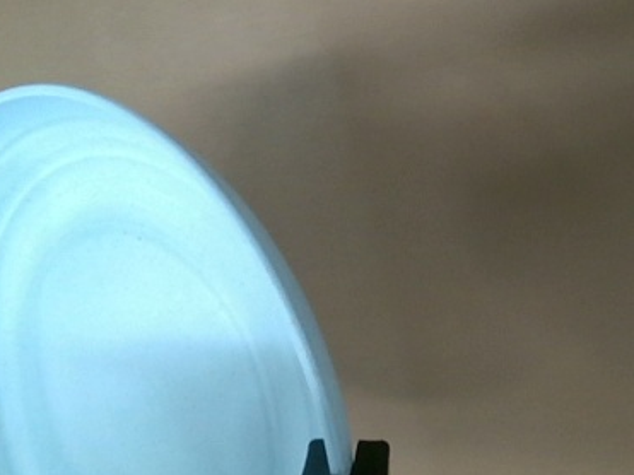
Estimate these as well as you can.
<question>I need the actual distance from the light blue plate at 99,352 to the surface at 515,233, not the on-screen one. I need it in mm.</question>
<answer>200 millimeters</answer>
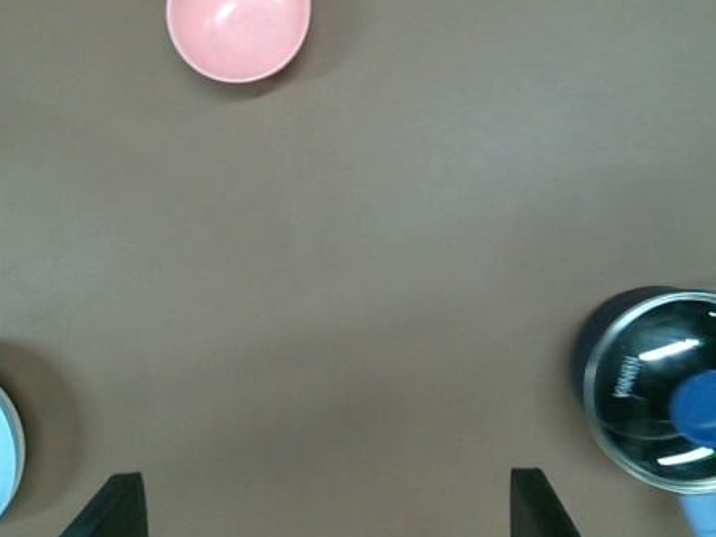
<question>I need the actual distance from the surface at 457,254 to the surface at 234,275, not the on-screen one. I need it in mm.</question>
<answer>229 millimeters</answer>
